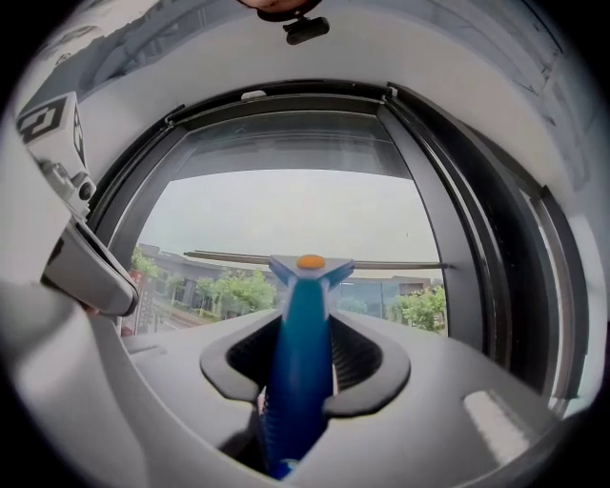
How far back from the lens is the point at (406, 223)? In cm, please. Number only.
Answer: 21.6
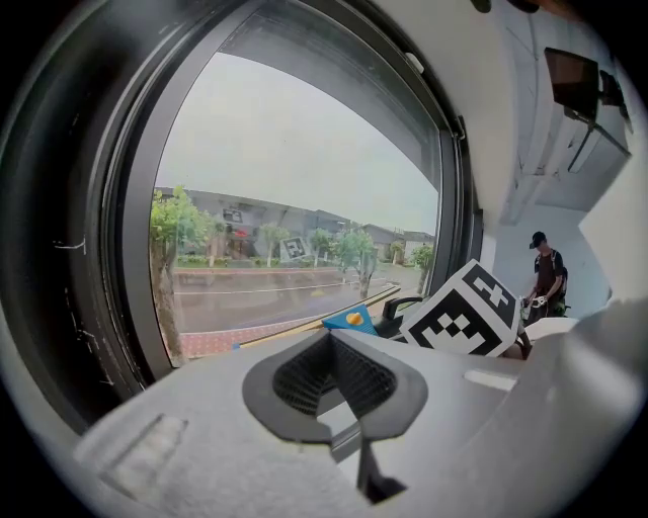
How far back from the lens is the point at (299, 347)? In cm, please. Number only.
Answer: 7.8
